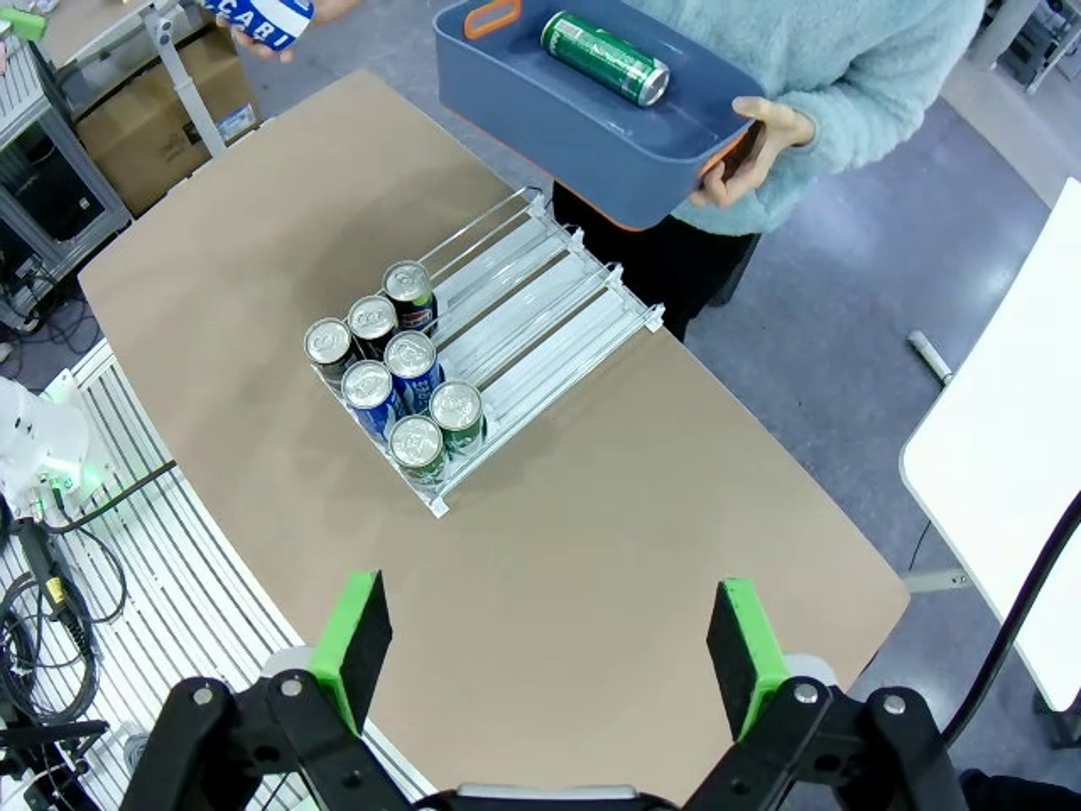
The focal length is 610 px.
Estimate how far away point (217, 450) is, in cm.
69.8
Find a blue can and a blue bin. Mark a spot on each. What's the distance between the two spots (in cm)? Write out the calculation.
Blue can: pixel (411, 362), depth ~ 59.4 cm
Blue bin: pixel (632, 159), depth ~ 47.4 cm
Offset across the image ~ 26.0 cm
Depth offset = 59.4 - 47.4 = 12.0 cm
Straight-line distance = sqrt(offset across the image**2 + depth offset**2) = sqrt(26.0**2 + 12.0**2) = 28.6 cm
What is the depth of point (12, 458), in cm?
65.5
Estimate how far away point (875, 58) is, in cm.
50.9
